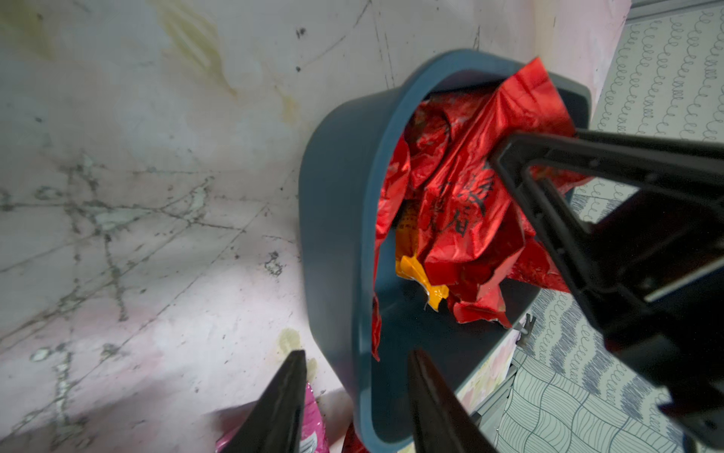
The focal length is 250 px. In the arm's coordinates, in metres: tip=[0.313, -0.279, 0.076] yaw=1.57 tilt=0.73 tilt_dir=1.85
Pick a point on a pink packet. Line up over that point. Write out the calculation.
Pink packet: pixel (310, 433)
Spot straight below the gripper: (357, 364)
Gap right in the image ≈ -0.001 m
Gap up in the image ≈ -0.074 m
Image right, in the arm's axes = (cos(yaw), sin(yaw)) = (cos(1.57), sin(1.57)) = (0.001, 1.000)
Image up, in the arm's axes = (-sin(yaw), cos(yaw)) = (-1.000, 0.001)
Move = gap right × image right + gap up × image up = -0.001 × (0.001, 1.000) + (-0.074) × (-1.000, 0.001) = (0.074, -0.001) m
New position = tip + move = (0.313, -0.279) + (0.074, -0.001) = (0.387, -0.280) m
Distance to move = √(0.074² + (-0.001)²) = 0.074 m
Lined up already (within 0.02 m)? 0.074 ≥ 0.02, so no
